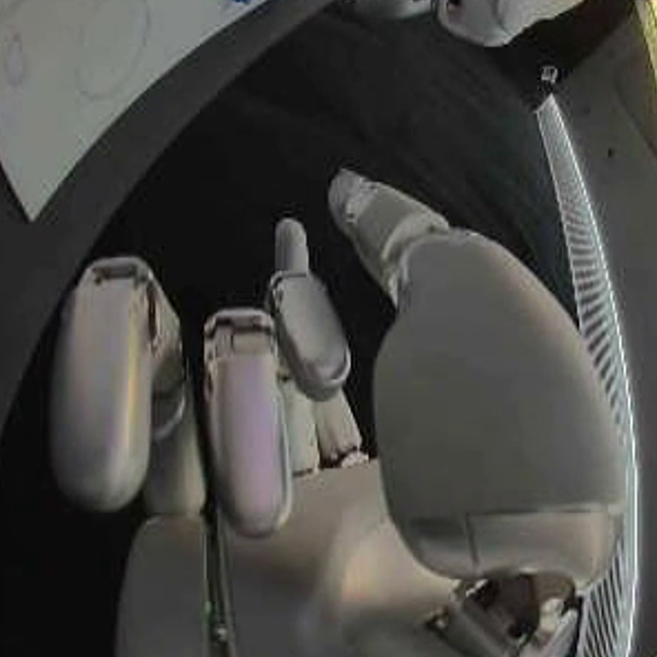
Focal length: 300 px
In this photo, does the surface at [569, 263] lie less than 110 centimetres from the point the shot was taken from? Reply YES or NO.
NO
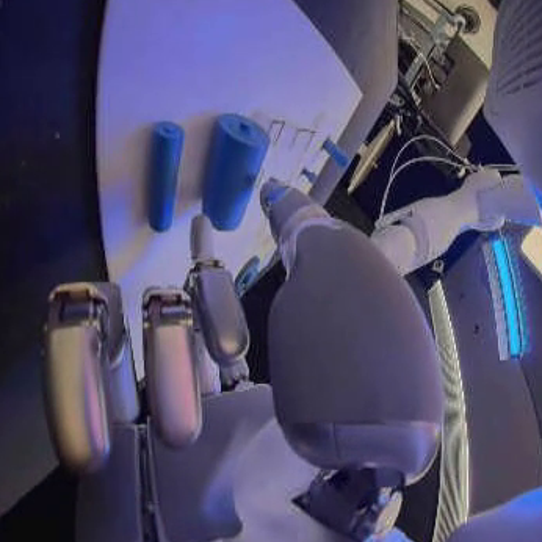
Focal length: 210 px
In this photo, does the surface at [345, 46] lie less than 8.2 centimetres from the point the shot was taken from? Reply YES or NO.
NO
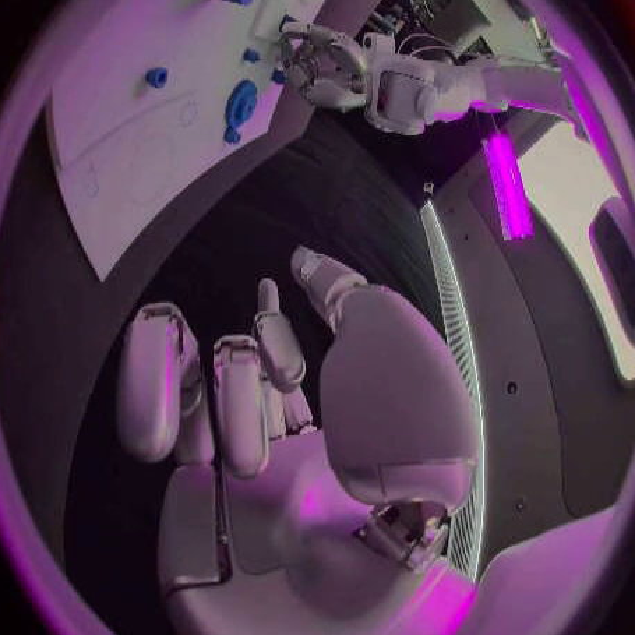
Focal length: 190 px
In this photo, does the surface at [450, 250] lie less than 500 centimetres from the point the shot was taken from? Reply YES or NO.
YES
